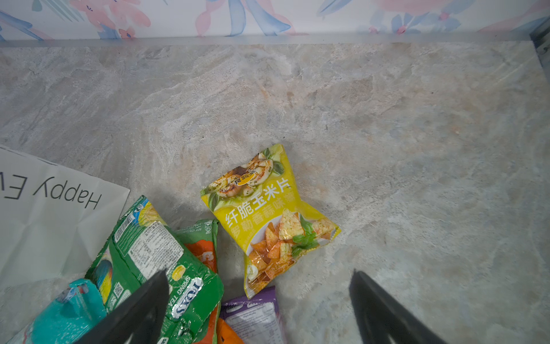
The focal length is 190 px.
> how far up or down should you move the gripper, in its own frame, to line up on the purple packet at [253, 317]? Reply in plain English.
The TCP, moving up or down in the tool frame to center on the purple packet at [253, 317], needs to go 14.2 cm down.
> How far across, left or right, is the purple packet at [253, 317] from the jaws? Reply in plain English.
Probably 0.6 cm to the left.
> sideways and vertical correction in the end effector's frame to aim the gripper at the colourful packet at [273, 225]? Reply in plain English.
To center the colourful packet at [273, 225] on the tool axis, the gripper moves 1.7 cm to the right and 6.0 cm down.
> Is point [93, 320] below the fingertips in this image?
Yes.
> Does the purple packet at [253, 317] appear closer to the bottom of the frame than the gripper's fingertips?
Yes.
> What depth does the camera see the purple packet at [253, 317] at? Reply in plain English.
21.2 cm.
